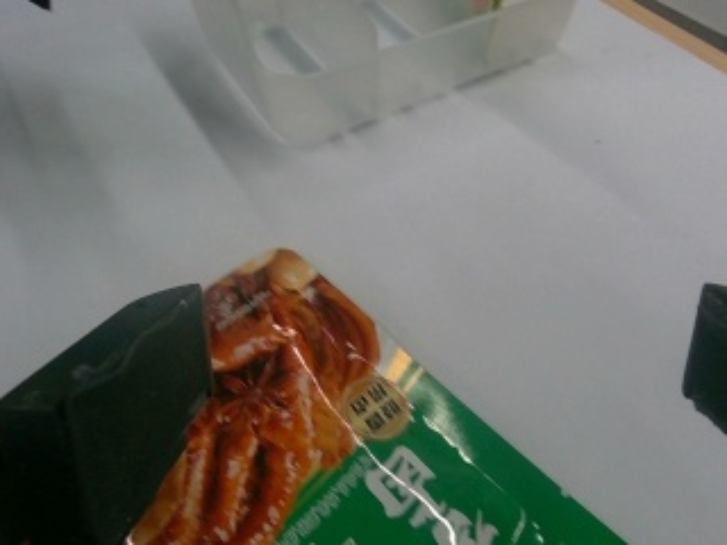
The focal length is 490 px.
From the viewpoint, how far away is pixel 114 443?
66mm

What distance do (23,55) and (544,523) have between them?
16.09 inches

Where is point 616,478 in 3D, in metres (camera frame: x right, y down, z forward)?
(0.092, 0.075, 0.172)

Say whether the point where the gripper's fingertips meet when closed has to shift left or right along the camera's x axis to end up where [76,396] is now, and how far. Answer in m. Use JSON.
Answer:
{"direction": "left", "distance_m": 0.051}

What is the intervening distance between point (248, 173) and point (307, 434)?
15.3 cm

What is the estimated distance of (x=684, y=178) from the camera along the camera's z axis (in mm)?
259

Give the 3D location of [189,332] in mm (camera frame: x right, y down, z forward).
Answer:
(-29, 10, 85)

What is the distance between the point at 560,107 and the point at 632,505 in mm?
229

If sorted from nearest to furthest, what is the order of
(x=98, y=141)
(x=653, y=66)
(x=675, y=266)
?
(x=675, y=266) → (x=98, y=141) → (x=653, y=66)

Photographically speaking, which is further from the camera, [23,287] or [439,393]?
[23,287]

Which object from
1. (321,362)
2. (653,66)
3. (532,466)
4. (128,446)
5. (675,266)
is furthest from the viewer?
(653,66)

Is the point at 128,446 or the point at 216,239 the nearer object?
the point at 128,446

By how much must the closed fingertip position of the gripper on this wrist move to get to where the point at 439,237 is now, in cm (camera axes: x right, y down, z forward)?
(2.0, -2.6, 13.0)

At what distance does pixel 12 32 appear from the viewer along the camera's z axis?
0.359 meters

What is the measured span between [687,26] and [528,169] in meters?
1.677

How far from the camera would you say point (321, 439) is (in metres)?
0.173

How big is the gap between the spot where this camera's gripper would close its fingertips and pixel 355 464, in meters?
0.083

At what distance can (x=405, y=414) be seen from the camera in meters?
0.181

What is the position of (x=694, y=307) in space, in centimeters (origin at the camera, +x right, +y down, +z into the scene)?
(15.0, 1.6, 21.1)

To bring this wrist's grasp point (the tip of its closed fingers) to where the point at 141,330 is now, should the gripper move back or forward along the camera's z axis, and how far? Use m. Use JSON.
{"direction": "back", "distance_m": 0.036}

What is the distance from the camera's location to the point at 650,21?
391 mm

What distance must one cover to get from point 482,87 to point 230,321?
217 millimetres

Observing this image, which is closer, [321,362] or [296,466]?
[296,466]

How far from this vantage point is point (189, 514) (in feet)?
0.534

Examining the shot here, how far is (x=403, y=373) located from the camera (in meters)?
0.193

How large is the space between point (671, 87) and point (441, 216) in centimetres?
19.7

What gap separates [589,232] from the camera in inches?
9.40
